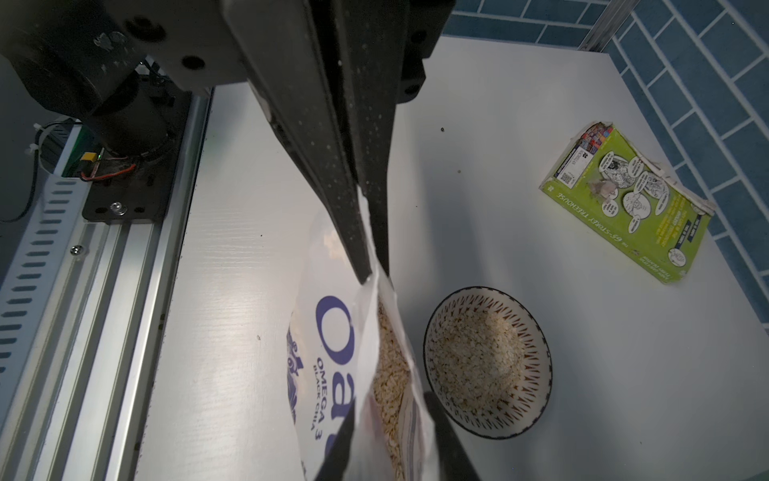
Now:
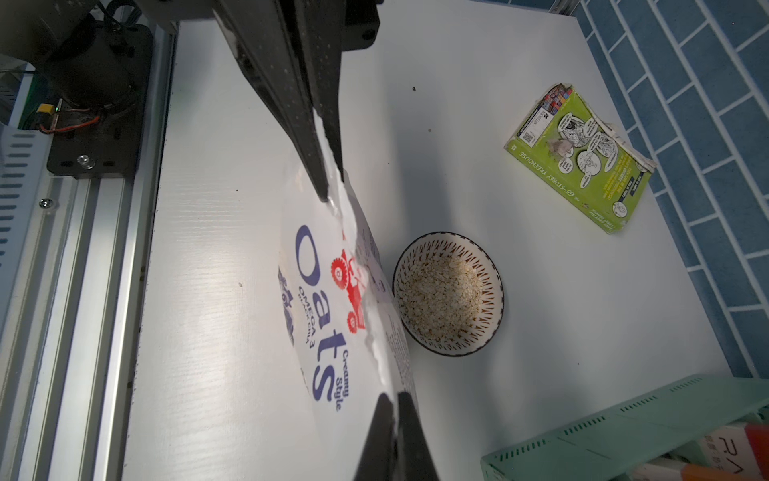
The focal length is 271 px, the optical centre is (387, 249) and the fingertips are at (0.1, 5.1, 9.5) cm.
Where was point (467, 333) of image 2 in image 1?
[508, 405]
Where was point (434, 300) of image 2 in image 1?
[470, 366]
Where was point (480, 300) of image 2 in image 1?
[522, 365]
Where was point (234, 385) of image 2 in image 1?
[245, 455]
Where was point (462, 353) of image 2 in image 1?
[504, 435]
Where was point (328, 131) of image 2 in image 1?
[374, 211]
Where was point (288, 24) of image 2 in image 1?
[334, 95]
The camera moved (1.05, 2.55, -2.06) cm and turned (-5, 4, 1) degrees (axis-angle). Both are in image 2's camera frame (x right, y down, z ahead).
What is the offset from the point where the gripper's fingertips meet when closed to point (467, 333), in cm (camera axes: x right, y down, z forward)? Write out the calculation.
Match in image 1: (508, 405)
Lens distortion: small, but non-square pixels can throw off triangulation
Depth ≈ 29.0 cm
Right of the camera ≈ 8.5 cm
Down from the camera ≈ 8.4 cm
From the fingertips = (right, down, depth) - fingertips = (8.5, 8.4, 29.0) - (0.1, 5.1, 9.5) = (8.4, 3.3, 19.5) cm
Would closing now pinch that exact spot? no
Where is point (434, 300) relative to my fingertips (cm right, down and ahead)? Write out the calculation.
Match in image 1: (470, 366)
Lens distortion: small, but non-square pixels can throw off triangulation
Depth ≈ 29.0 cm
Right of the camera ≈ 5.0 cm
Down from the camera ≈ 5.1 cm
From the fingertips = (right, down, depth) - fingertips = (5.0, 5.1, 29.0) - (0.1, 5.1, 9.5) = (4.9, 0.0, 19.5) cm
Would closing now pinch that exact spot? no
